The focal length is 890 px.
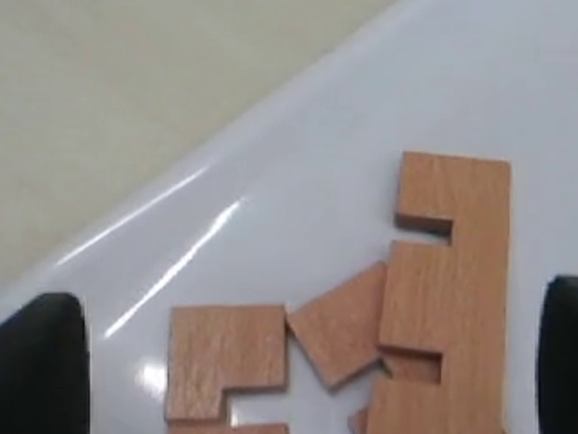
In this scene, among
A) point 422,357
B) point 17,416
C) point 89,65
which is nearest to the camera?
point 17,416

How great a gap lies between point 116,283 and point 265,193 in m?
0.040

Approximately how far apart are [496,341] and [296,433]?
4.5 centimetres

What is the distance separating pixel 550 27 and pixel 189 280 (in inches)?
4.40

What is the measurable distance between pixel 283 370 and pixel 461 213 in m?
0.052

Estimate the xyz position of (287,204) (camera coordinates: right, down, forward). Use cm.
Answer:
(0.0, -0.3, 21.0)

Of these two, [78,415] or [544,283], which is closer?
[78,415]

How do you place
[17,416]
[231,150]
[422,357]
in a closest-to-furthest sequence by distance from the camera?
[17,416]
[422,357]
[231,150]

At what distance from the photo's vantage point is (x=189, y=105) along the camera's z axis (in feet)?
0.746

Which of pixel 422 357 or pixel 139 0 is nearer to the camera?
pixel 422 357

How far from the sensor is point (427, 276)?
7.50 inches

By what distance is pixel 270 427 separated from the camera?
18.7 centimetres

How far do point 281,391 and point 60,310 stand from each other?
92mm

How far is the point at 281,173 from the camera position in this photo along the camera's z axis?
0.699 ft

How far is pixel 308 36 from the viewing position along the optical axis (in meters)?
0.234

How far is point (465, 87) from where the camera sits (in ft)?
0.723

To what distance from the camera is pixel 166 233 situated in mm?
207

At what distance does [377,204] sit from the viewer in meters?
0.208

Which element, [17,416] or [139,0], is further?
[139,0]

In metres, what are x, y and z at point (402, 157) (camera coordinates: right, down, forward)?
(0.027, -0.014, 0.207)

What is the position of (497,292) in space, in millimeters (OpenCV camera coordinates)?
(43, 16, 188)

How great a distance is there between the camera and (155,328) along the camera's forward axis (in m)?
0.200

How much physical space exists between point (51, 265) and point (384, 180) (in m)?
0.079
